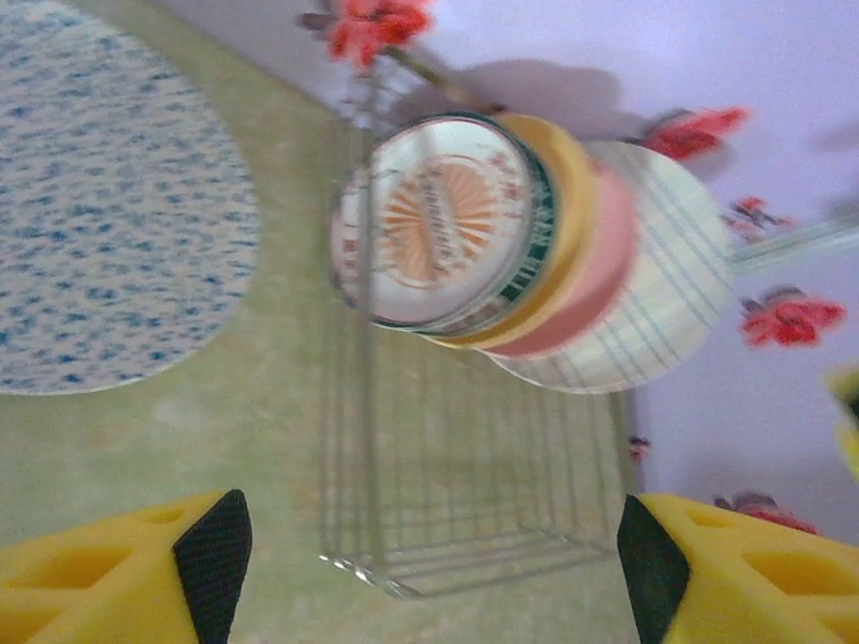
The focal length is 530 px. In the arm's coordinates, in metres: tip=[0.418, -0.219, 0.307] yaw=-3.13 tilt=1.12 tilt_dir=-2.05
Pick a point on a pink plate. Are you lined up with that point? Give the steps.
Pink plate: at (595, 291)
Where the gripper would land if lowered vertically: (66, 520)
Gap right in the image: about 0.308 m
Gap up in the image: about 0.193 m
Image right, in the arm's axes = (cos(yaw), sin(yaw)) = (cos(-3.13), sin(-3.13)) = (-1.000, -0.012)
Image up, in the arm's axes = (-sin(yaw), cos(yaw)) = (0.012, -1.000)
Move = gap right * image right + gap up * image up = 0.308 * (-1.000, -0.012) + 0.193 * (0.012, -1.000) = (-0.306, -0.197) m
New position = tip + move = (0.418, -0.219) + (-0.306, -0.197) = (0.112, -0.416) m
Distance to move = sqrt((-0.306)^2 + (-0.197)^2) = 0.364 m
Lined up (within 0.02 m)? 0.364 >= 0.02, so no
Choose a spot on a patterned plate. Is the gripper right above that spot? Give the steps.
Patterned plate: at (129, 228)
Where the gripper would land if lowered vertically: (66, 520)
Gap right in the image: about -0.013 m, ignoring height (the point only appears right of the landing spot because of the viewpoint)
Gap up in the image: about 0.173 m
Image right, in the arm's axes = (cos(yaw), sin(yaw)) = (cos(-3.13), sin(-3.13)) = (-1.000, -0.012)
Image up, in the arm's axes = (-sin(yaw), cos(yaw)) = (0.012, -1.000)
Move = gap right * image right + gap up * image up = -0.013 * (-1.000, -0.012) + 0.173 * (0.012, -1.000) = (0.015, -0.173) m
New position = tip + move = (0.418, -0.219) + (0.015, -0.173) = (0.433, -0.392) m
Distance to move = sqrt(0.015^2 + (-0.173)^2) = 0.174 m
Lined up (within 0.02 m)? 0.174 >= 0.02, so no
